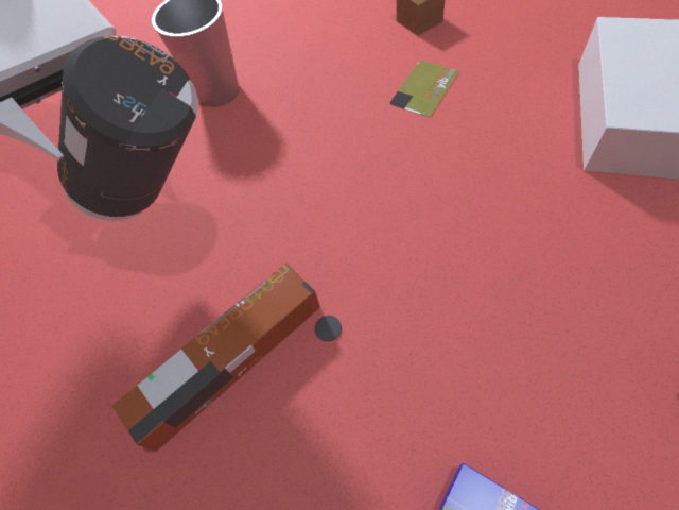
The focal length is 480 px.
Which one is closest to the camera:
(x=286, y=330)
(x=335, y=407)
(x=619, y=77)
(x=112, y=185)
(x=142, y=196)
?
(x=112, y=185)

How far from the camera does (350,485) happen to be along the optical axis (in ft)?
1.234

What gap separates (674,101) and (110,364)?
0.586 m

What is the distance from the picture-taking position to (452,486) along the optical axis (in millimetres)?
344

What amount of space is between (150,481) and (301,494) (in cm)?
12.6

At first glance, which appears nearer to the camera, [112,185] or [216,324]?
[112,185]

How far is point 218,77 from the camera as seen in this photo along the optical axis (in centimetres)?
56.5

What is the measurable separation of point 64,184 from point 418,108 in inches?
15.08

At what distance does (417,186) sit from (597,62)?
228mm

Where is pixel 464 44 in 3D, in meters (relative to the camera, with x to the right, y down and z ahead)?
(0.161, -0.272, 0.618)

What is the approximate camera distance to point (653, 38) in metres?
0.499

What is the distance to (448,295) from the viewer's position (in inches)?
17.60

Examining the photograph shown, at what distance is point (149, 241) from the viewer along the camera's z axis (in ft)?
1.677

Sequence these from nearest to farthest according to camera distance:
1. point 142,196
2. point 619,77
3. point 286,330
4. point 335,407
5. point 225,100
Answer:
point 142,196, point 335,407, point 286,330, point 619,77, point 225,100

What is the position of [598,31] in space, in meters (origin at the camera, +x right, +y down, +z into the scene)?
(0.278, -0.240, 0.513)

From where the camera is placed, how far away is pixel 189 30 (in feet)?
1.874

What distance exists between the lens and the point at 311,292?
42.1 centimetres

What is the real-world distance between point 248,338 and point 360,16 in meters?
0.491

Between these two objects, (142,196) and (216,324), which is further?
(216,324)

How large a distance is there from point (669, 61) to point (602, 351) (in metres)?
0.306

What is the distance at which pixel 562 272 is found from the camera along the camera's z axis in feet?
1.468

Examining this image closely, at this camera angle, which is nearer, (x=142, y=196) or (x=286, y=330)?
(x=142, y=196)

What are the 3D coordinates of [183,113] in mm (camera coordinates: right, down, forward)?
(-104, -95, 319)
